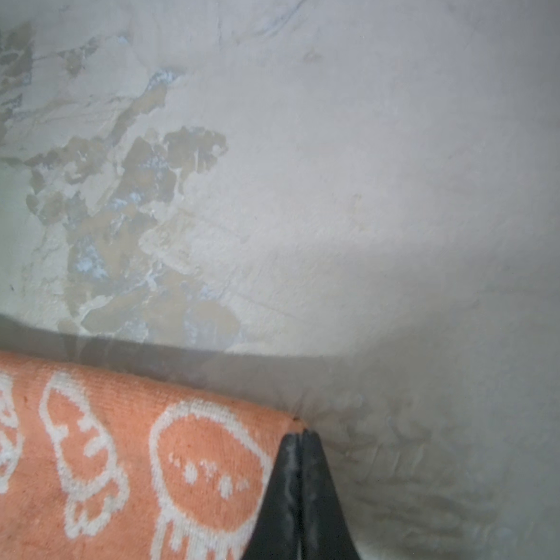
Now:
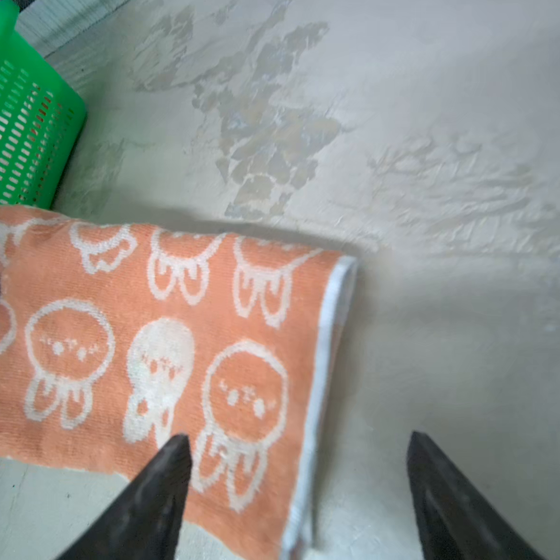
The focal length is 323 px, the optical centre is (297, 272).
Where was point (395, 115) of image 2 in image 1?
[315, 336]
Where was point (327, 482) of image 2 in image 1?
out of view
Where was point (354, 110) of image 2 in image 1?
[260, 305]
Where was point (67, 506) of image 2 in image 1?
out of view
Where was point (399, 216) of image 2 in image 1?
hidden
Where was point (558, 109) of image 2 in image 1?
[527, 407]
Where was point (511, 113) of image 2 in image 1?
[468, 393]
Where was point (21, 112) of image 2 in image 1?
out of view
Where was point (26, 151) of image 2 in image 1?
out of view
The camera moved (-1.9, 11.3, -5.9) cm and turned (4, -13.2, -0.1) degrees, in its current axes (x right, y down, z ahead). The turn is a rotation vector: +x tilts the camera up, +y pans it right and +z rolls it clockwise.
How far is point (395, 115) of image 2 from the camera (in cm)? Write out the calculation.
In image 1: (315, 336)
Lens distortion: small, but non-square pixels can throw off triangulation
Depth by eye: about 17.8 cm
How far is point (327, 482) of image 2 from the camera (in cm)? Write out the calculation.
In image 1: out of view, so can't triangulate
Depth by eye: about 14.1 cm
